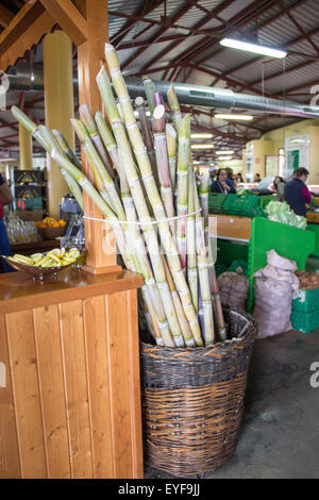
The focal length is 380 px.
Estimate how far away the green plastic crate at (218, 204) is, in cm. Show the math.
Endpoints: (218, 193), (218, 214)
Real size: about 25.0 cm
Size in the image = 214 - 193 = 21 px
Depth = focal length * real size / size in the image = 380 * 25.0 / 21 = 452.4 cm
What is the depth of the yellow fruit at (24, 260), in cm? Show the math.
Endpoints: (12, 257), (34, 262)
Real size: about 10.2 cm
Size in the image = sqrt((34 - 12)^2 + (262 - 257)^2) = 23 px
Depth = focal length * real size / size in the image = 380 * 10.2 / 23 = 168.5 cm
